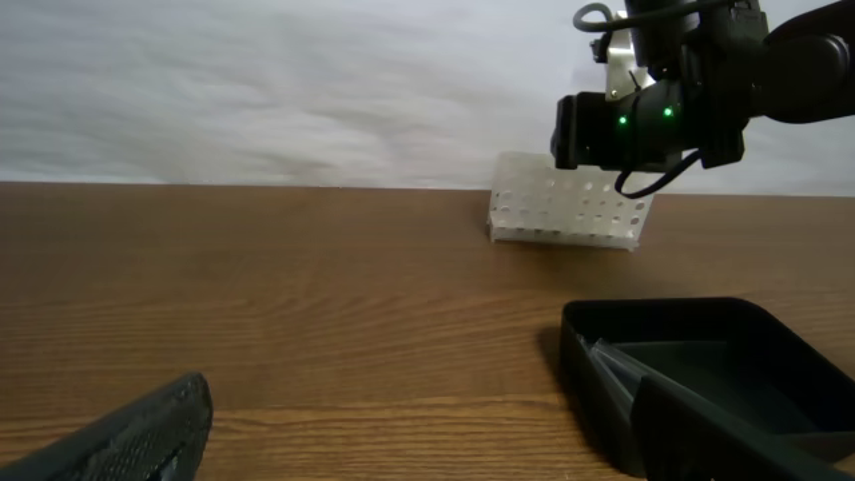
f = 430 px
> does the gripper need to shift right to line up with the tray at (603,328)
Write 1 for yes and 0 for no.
1
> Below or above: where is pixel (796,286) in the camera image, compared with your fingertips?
In the camera image, pixel (796,286) is above the fingertips.
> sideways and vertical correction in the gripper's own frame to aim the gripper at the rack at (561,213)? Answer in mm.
Shift 156 mm right and 121 mm down.
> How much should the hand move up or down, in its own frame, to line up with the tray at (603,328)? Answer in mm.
Shift 157 mm down.
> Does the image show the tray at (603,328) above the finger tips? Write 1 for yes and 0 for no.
1.
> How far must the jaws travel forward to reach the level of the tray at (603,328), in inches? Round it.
9 in along the approach axis.
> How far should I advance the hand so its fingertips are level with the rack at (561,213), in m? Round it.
0.40 m along the approach axis.
